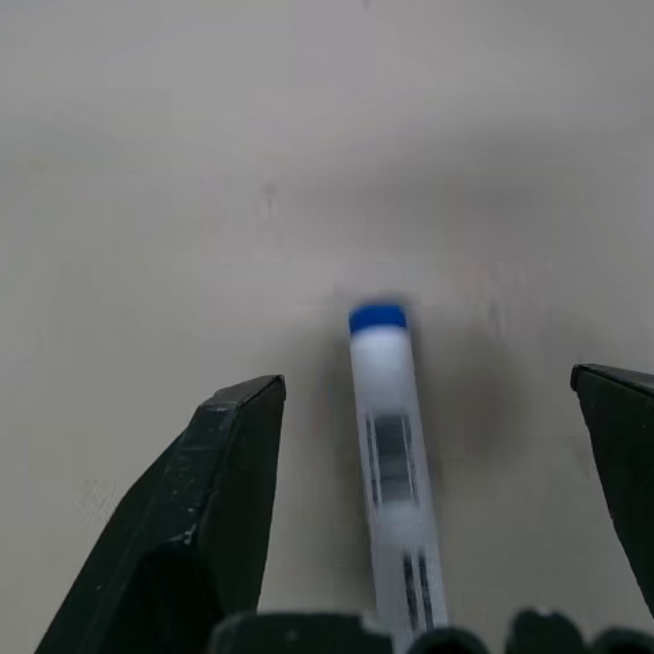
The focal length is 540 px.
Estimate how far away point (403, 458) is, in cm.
11.5
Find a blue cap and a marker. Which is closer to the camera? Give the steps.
Blue cap: pixel (367, 316), depth: about 13.0 cm
Marker: pixel (406, 564), depth: about 10.8 cm
Comparison: 10.8 < 13.0
Closer: marker
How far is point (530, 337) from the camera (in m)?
0.132
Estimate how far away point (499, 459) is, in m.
0.121
